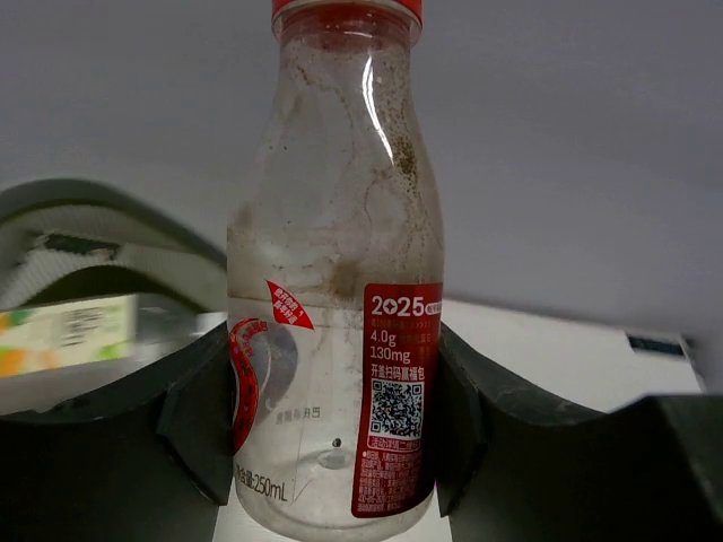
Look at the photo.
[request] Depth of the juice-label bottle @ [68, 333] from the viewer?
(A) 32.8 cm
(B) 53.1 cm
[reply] A
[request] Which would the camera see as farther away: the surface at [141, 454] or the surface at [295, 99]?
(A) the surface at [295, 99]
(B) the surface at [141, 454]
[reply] A
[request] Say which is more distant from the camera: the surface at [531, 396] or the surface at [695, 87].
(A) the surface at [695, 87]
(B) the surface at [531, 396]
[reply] A
